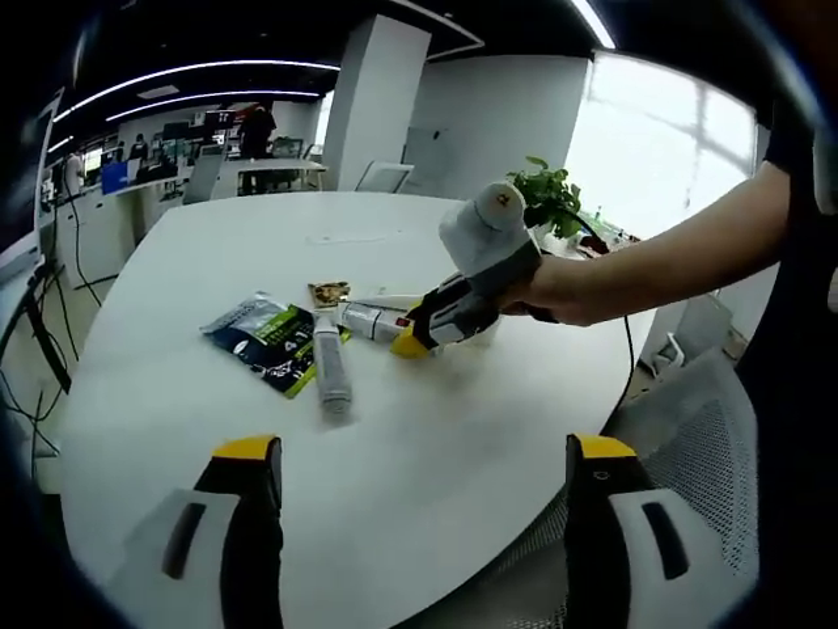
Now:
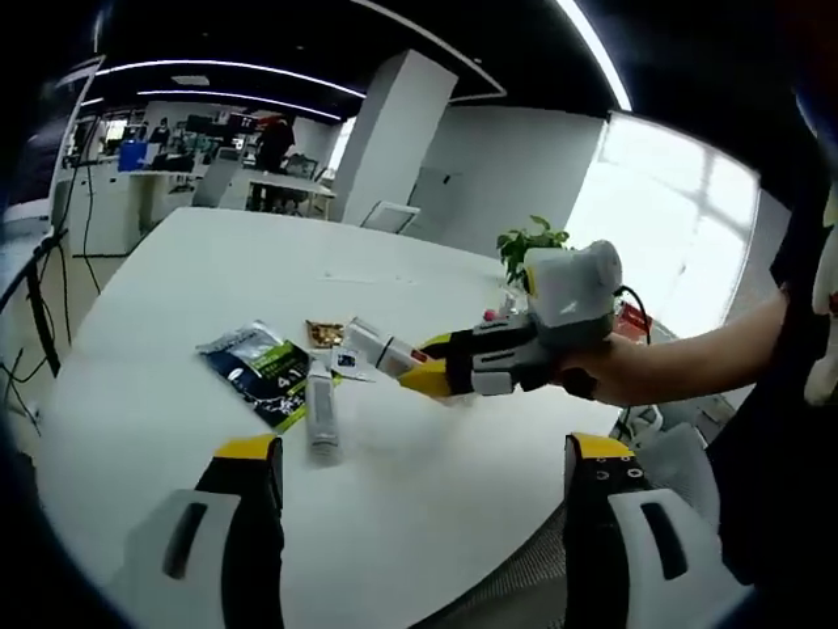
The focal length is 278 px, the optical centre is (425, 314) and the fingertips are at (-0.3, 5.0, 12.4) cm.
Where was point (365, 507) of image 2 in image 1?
[385, 463]
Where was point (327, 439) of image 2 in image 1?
[339, 395]
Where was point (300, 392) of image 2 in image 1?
[308, 353]
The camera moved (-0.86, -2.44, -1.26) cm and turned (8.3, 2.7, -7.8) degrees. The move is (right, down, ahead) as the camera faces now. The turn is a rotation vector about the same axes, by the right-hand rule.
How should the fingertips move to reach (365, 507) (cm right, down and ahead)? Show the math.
Match in image 1: (385, 463)
Lens distortion: too large to triangulate
Estimated depth ≈ 19.4 cm
Right of the camera ≈ -5.2 cm
Down from the camera ≈ 16.8 cm
From the fingertips = (right, down, depth) − fingertips = (-5.2, 16.8, 19.4) − (-0.3, 5.0, 12.4) = (-4.9, 11.8, 7.0) cm
Between the fingers? no
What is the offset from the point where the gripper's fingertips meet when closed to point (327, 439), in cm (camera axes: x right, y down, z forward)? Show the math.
Match in image 1: (339, 395)
Lens distortion: too large to triangulate
Estimated depth ≈ 21.7 cm
Right of the camera ≈ -8.6 cm
Down from the camera ≈ 11.1 cm
From the fingertips = (right, down, depth) − fingertips = (-8.6, 11.1, 21.7) − (-0.3, 5.0, 12.4) = (-8.3, 6.1, 9.3) cm
Between the fingers? no
